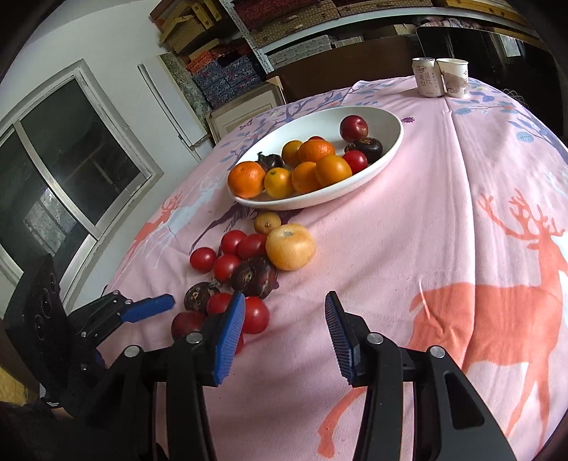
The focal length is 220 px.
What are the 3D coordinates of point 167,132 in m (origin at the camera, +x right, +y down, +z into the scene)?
(-0.829, -0.767, 1.228)

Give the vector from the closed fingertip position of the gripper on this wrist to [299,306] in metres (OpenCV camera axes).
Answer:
(0.009, 0.014, 0.037)

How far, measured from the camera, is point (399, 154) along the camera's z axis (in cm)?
23.3

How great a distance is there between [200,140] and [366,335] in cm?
174.2

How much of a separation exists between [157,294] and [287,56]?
1407 millimetres

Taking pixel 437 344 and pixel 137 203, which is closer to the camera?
pixel 437 344

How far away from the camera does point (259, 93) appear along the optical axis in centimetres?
114.2

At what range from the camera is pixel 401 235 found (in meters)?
0.164

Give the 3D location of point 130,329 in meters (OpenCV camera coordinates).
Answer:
(-0.222, 0.125, 0.235)

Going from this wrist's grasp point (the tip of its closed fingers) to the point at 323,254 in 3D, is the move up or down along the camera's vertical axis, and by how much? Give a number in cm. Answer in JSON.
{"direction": "up", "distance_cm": 2.6}

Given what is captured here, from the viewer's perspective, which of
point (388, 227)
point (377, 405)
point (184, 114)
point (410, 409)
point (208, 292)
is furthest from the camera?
point (184, 114)

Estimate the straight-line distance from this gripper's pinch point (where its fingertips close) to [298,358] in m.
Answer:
0.045

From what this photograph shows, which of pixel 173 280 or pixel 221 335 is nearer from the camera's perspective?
pixel 221 335

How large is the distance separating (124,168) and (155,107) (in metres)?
0.472

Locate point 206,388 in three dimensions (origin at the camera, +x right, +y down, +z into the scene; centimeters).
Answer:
(-6.5, 12.0, 14.2)

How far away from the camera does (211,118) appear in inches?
54.55

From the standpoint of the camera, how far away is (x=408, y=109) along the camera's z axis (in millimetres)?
310

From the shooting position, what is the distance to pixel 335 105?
462 millimetres

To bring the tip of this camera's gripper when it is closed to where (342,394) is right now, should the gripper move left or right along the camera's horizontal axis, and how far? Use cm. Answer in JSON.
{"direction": "right", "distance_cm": 3.3}

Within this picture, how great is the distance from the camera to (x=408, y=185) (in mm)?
196

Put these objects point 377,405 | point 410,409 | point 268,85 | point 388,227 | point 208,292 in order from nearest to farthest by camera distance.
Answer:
point 377,405 < point 410,409 < point 388,227 < point 208,292 < point 268,85

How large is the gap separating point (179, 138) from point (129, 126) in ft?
1.343

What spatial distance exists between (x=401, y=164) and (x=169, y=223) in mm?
425

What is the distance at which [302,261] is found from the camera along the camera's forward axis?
174 mm

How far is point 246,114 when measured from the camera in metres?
1.272

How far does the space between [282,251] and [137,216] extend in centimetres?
130.1

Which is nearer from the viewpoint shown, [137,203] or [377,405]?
[377,405]
